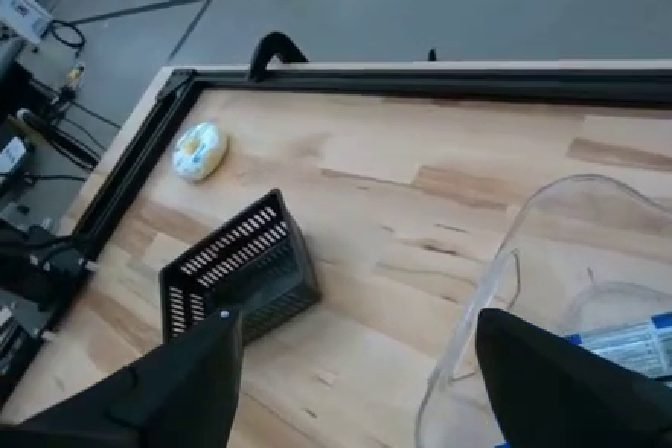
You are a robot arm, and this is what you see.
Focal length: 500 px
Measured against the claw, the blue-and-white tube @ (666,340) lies right.
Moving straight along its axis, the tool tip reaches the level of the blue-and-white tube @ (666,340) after 124 mm.
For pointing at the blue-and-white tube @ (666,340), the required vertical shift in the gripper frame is down.
